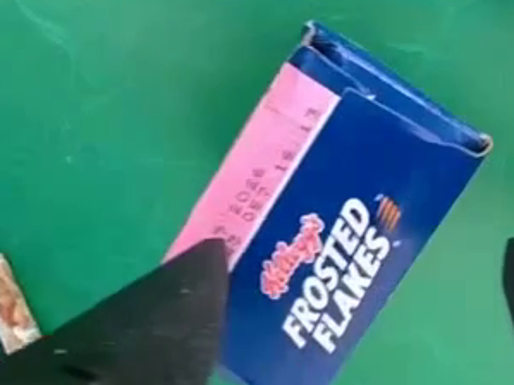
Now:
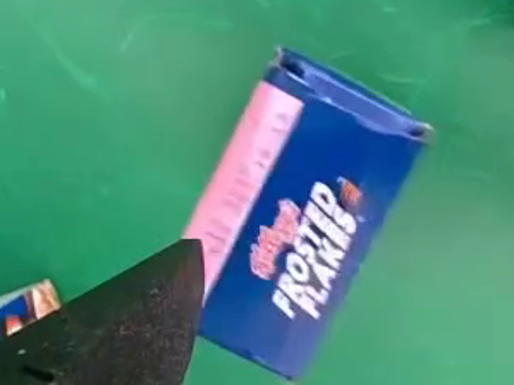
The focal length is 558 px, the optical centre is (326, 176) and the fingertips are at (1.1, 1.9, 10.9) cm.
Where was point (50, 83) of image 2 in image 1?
[8, 31]
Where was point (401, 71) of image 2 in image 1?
[410, 40]
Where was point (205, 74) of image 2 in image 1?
[188, 32]
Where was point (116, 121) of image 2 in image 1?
[83, 80]
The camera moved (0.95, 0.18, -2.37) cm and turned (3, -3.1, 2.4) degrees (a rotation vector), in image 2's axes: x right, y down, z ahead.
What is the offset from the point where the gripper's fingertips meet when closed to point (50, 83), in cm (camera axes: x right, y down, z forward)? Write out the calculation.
Same point in image 1: (8, 31)
Lens distortion: small
Without the rotation = (8, 31) rotated by (-3, 3.1, -2.4) degrees = (45, 78)
Parallax in x = 45 - 50 = -5 px, too small to triangulate
Depth ~ 24.6 cm
Right of the camera = (x - centre x) * depth / focal length = (50 - 326) * 24.6 / 558 = -12.2 cm
Down from the camera = (y - centre y) * depth / focal length = (83 - 176) * 24.6 / 558 = -4.1 cm
From the fingertips = (right, down, depth) - fingertips = (-12.2, -4.1, 24.6) - (1.1, 1.9, 10.9) = (-13.3, -6.0, 13.7) cm
Between the fingers? no
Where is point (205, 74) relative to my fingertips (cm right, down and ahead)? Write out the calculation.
Same point in image 1: (188, 32)
Lens distortion: small
Without the rotation = (188, 32) rotated by (-3, 3.1, -2.4) degrees = (216, 69)
Parallax in x = 216 - 205 = 11 px
Pixels from centre = 216 - 326 = -110 px
Depth = (focal length * move right - pixels from centre * move ahead) / parallax = (558 * 0.95 - (-110) * (-2.37)) / 11 = (530.1 - 260.7) / 11 = 269.4 / 11 = 24.5 cm
Right of the camera = (x - centre x) * depth / focal length = (205 - 326) * 24.5 / 558 = -5.3 cm
Down from the camera = (y - centre y) * depth / focal length = (74 - 176) * 24.5 / 558 = -4.5 cm
From the fingertips = (right, down, depth) - fingertips = (-5.3, -4.5, 24.5) - (1.1, 1.9, 10.9) = (-6.4, -6.4, 13.6) cm
Between the fingers? no
